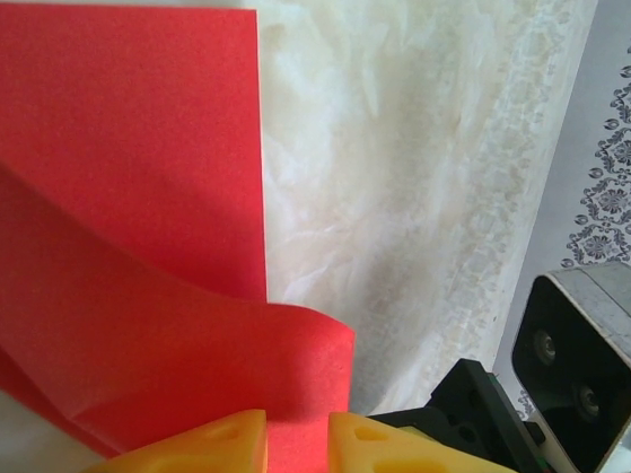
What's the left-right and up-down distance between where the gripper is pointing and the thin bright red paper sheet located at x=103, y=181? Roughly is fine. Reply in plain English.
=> Move 1 inch left and 2 inches up.
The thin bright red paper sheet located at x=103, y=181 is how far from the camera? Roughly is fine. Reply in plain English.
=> I'd say 3 inches.
